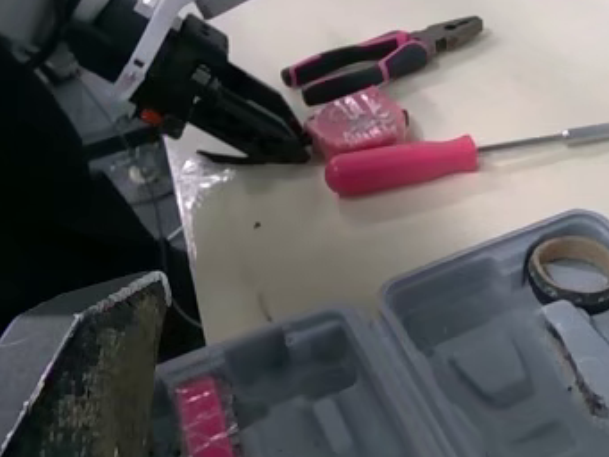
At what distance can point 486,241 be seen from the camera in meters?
0.325

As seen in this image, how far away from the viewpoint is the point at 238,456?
0.260 meters

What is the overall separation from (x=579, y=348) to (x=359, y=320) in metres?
0.091

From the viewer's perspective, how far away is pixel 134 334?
88 mm

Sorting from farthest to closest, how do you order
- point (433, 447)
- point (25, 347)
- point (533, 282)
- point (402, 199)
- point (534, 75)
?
point (534, 75), point (402, 199), point (533, 282), point (433, 447), point (25, 347)

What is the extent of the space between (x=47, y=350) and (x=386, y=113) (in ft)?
1.265

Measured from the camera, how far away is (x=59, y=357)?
6.7 centimetres

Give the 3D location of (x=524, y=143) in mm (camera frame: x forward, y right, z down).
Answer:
(405, 129, -50)

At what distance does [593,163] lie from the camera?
15.32 inches

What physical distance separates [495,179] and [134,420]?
334 mm

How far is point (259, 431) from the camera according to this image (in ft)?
0.895

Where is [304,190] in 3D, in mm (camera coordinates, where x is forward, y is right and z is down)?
(410, 0, -22)

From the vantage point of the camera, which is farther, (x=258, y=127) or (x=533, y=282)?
(x=258, y=127)

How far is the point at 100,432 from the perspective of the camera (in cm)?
7.4

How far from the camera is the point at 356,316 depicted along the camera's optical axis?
30.1cm

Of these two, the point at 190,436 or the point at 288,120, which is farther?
the point at 288,120

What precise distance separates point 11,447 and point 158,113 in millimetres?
366

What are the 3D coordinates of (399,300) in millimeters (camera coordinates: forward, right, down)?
(310, 42, 32)

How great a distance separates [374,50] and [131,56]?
18.7 cm

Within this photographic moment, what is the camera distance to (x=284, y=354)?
299 millimetres

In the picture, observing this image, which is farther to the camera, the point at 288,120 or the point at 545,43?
the point at 545,43

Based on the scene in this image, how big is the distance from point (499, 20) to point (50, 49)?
13.22 inches

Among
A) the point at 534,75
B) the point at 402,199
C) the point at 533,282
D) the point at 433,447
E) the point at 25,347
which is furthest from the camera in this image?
the point at 534,75
